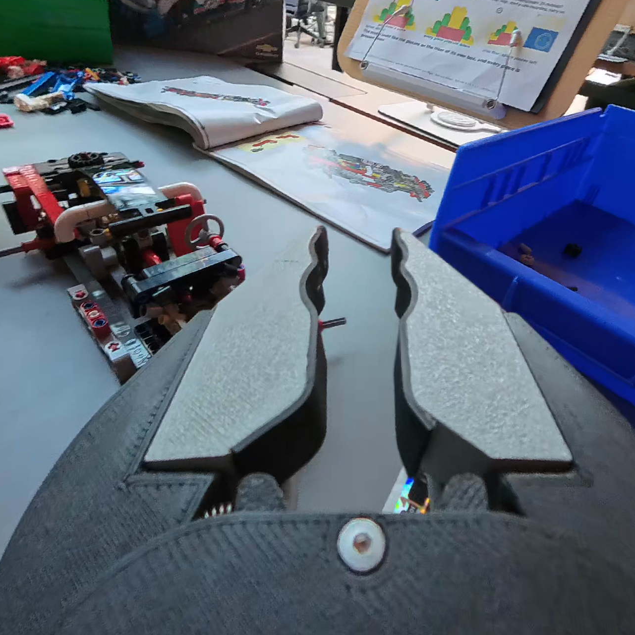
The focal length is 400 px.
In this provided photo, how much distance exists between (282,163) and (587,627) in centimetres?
42.4

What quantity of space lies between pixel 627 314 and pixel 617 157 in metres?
0.205

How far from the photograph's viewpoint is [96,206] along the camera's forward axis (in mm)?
221

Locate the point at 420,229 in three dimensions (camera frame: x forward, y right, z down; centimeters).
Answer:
(34.2, 9.5, -8.3)

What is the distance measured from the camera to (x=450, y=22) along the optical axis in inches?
17.60

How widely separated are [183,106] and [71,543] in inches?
18.70

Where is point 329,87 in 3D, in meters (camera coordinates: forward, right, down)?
(0.684, 0.026, -0.428)

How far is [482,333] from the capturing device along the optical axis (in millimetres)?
86

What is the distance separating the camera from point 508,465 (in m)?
0.064

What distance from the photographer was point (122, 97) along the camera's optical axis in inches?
18.67

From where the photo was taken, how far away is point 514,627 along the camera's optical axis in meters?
0.046

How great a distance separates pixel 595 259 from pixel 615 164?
5.33 inches

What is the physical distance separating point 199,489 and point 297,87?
74.0 centimetres

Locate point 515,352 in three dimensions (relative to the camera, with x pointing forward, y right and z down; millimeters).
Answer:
(81, 42, 6)

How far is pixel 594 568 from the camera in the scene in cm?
4.9

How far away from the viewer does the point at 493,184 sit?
26.9 cm

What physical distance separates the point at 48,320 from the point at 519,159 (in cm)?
32.9

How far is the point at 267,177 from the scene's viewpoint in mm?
388
